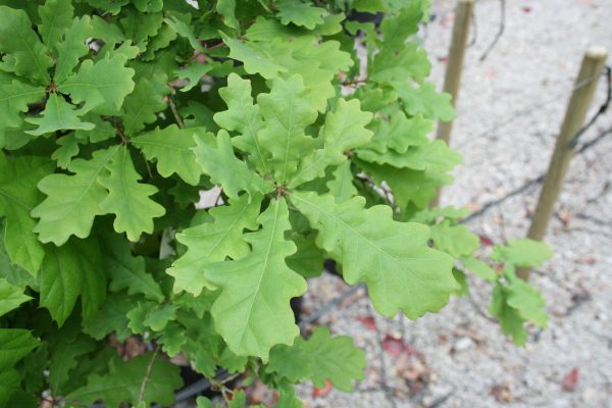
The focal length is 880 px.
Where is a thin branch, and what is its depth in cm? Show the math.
Location: (148, 373)
Opposite edges: (137, 404), (158, 344)
Size in the image = √((158 − 137)² + (404 − 344)²) = 64 px
Actual size ≈ 6.0 cm
Depth = focal length × actual size ÷ size in the image = 880 × 6.0 ÷ 64 = 82.5 cm
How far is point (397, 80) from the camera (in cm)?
83.3
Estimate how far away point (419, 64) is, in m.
0.830
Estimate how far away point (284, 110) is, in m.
0.695
